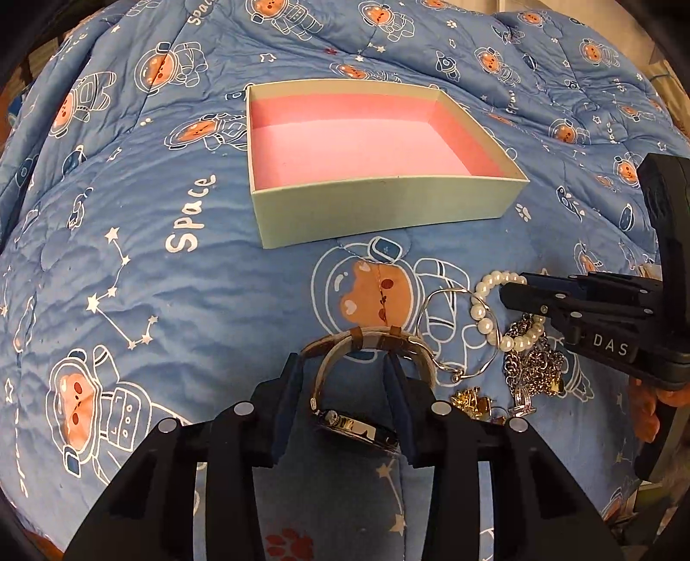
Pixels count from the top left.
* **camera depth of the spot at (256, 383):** 4 in
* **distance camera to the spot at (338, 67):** 12 in
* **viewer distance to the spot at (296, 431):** 4 in
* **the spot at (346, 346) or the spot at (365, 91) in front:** the spot at (346, 346)
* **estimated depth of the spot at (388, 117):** 9 in
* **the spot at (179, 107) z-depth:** 9 in
